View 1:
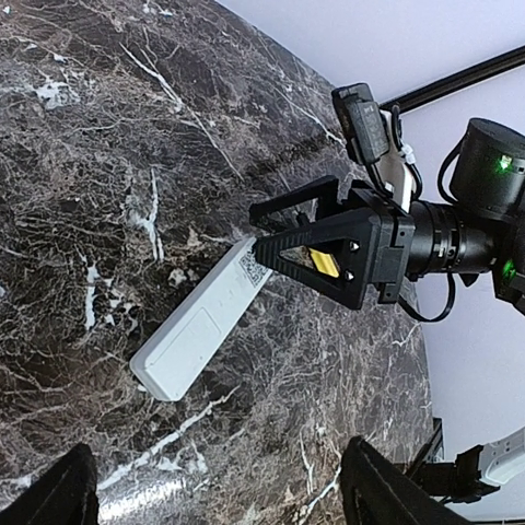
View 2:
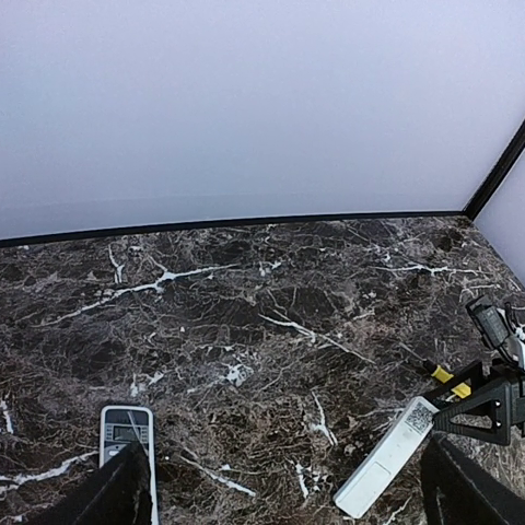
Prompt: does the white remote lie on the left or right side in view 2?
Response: Right.

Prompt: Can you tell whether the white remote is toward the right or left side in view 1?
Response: Left.

